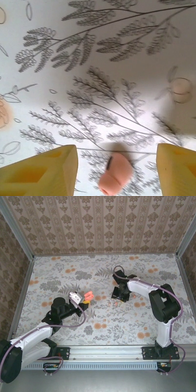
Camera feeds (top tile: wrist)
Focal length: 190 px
Q: in the gripper's own frame, how should the end effector translate to align with the earbud at (114, 175)?
A: left by 1 mm and up by 22 mm
B: left by 1 mm and down by 22 mm
B
